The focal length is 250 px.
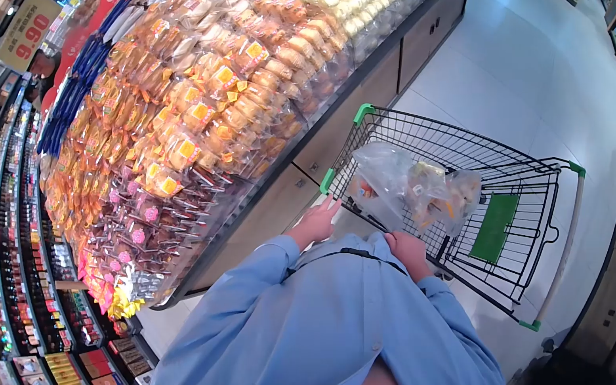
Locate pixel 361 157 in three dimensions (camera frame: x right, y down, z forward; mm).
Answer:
(176, -114, 785)

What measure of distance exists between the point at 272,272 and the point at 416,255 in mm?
398

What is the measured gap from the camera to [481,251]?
2.381 feet

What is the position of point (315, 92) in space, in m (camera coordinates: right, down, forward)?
(0.029, -0.359, 0.825)

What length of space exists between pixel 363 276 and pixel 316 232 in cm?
28.1

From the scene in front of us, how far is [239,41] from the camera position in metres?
0.56

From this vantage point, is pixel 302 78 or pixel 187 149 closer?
pixel 187 149

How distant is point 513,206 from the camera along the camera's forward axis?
0.65m

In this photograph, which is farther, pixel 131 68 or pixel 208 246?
pixel 208 246

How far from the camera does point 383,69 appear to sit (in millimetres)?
1046

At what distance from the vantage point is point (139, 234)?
22.51 inches

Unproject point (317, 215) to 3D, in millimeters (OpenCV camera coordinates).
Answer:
(25, 63, 676)

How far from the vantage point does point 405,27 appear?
0.92 m

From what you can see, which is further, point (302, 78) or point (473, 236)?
point (473, 236)

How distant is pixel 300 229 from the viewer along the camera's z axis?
0.62 m

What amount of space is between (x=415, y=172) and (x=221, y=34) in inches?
34.77

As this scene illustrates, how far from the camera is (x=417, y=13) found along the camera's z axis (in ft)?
2.97

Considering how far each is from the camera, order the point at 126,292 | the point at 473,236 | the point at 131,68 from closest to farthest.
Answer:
the point at 131,68, the point at 126,292, the point at 473,236

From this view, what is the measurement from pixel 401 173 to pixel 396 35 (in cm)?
66.7

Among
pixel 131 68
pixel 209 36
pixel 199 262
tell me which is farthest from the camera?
pixel 199 262

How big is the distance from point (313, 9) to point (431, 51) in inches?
49.76

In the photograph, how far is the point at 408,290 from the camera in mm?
344

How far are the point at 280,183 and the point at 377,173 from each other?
15.98 inches
